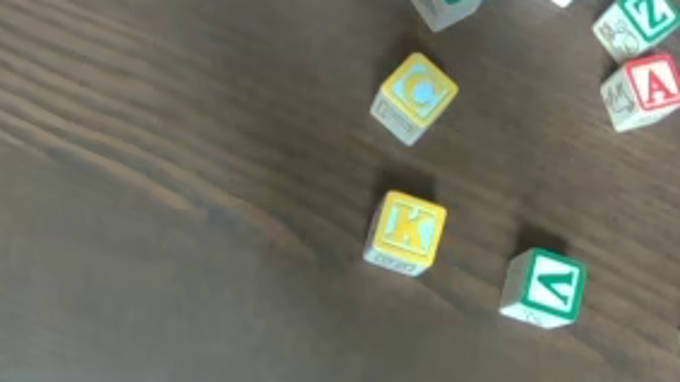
<question>Would you say the spot at (284, 104) lies more than 85 cm from where the camera is?</question>
<answer>No.</answer>
<question>Would you say the spot at (445, 330) lies more than 20 cm from where the camera is?</question>
<answer>Yes.</answer>
<question>Would you say the spot at (97, 229) lies more than 87 cm from where the camera is?</question>
<answer>No.</answer>
